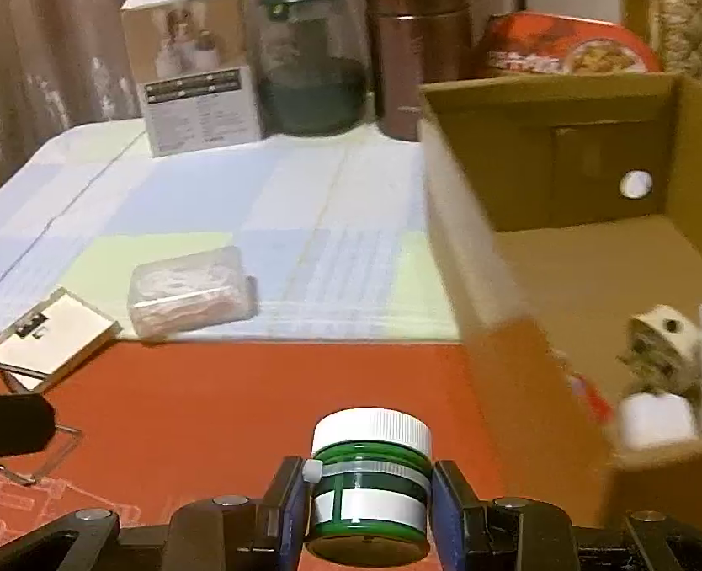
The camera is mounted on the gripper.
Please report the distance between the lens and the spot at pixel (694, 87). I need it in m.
That's 0.405 meters.
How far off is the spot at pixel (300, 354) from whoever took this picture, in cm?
About 40.8 centimeters from the camera.
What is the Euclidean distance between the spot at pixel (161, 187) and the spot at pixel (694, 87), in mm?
Roughly 512 millimeters.
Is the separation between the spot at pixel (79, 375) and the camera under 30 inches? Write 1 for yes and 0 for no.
1
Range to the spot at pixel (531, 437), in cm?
23.6 centimeters.
